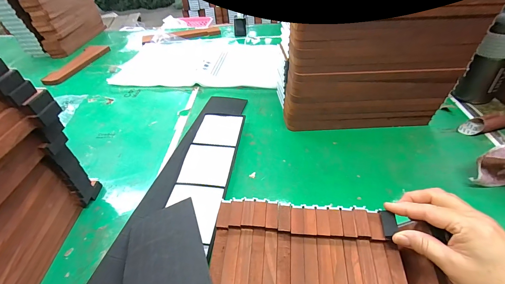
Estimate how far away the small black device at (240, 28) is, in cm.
94.2
